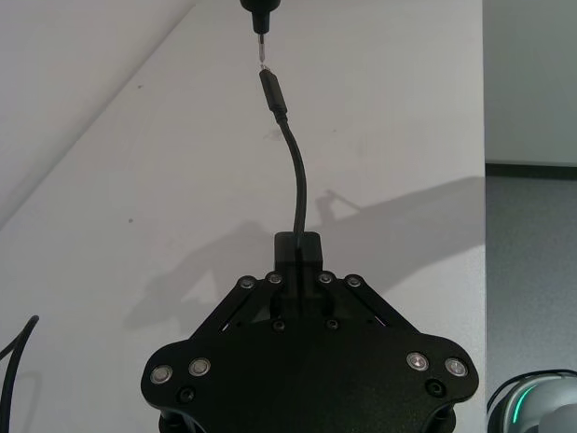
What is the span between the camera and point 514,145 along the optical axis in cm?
106.0

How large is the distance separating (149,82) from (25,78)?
0.162 metres

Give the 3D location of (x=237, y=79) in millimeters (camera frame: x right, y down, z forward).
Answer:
(-71, -188, 504)

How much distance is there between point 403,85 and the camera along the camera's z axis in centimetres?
41.6

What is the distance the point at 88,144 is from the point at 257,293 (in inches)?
16.99

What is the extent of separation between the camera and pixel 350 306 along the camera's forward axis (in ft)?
0.478

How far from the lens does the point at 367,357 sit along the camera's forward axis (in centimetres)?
10.9

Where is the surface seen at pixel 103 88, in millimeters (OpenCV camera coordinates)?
(-274, -190, 537)

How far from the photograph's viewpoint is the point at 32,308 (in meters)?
0.334

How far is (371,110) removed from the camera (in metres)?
0.402

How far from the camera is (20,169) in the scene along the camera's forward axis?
1.436ft

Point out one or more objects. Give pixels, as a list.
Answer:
- cable [301, 183]

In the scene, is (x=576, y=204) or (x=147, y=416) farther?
(x=576, y=204)

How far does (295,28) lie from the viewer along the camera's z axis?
540 millimetres

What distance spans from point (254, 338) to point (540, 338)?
95.3 cm

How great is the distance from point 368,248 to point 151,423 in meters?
0.210

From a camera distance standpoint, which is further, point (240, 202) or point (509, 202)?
point (509, 202)
